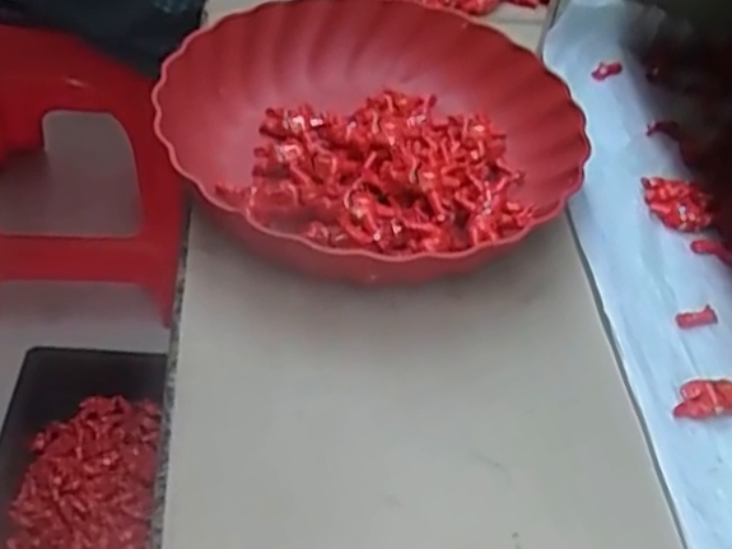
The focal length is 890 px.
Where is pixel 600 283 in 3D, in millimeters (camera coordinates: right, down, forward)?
(127, 5, 482)

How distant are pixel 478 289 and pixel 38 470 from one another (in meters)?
0.834

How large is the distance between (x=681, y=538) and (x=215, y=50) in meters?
0.375

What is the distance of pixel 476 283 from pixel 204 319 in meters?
0.148

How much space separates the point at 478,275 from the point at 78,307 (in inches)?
37.81

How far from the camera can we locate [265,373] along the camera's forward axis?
1.425 ft

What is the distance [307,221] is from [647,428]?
20.3 centimetres

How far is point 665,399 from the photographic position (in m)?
0.430

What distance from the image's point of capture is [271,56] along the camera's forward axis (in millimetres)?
579

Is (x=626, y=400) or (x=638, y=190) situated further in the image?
(x=638, y=190)

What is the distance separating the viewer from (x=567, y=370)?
1.420ft

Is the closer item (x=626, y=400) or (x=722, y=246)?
(x=626, y=400)

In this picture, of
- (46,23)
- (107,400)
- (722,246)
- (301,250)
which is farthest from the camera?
(107,400)

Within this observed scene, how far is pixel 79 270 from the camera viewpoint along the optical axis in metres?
1.274

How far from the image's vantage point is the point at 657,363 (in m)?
0.446

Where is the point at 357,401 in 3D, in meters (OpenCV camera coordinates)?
(-0.004, 0.061, 0.431)

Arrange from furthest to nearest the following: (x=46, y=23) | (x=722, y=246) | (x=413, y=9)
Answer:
1. (x=46, y=23)
2. (x=413, y=9)
3. (x=722, y=246)

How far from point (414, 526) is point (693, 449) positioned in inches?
5.39

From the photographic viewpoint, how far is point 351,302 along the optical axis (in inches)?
18.35

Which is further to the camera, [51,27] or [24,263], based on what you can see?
[24,263]

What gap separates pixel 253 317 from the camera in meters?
0.455

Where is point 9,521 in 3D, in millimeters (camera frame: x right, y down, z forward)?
(-433, 300, 1091)

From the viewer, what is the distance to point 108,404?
3.982ft
